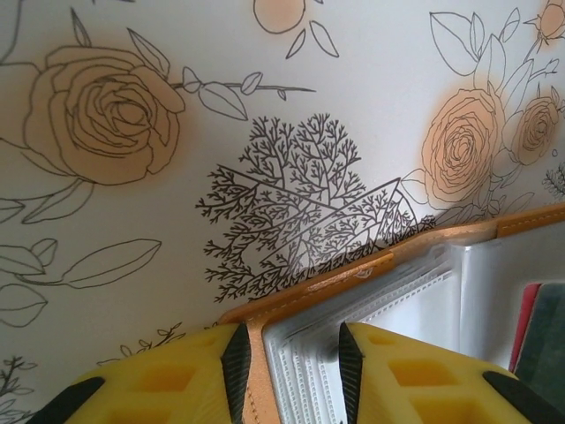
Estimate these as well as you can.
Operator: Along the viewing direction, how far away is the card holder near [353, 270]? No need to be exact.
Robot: Its depth is about 0.11 m.
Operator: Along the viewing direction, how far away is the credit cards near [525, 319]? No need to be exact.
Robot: Its depth is about 0.14 m.
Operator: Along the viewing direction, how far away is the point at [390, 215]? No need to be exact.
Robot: Its depth is about 0.11 m.
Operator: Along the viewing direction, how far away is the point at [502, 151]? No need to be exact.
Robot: Its depth is about 0.13 m.
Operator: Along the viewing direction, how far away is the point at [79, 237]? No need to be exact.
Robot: Its depth is about 0.07 m.
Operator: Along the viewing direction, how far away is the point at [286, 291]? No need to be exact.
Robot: Its depth is about 0.10 m.
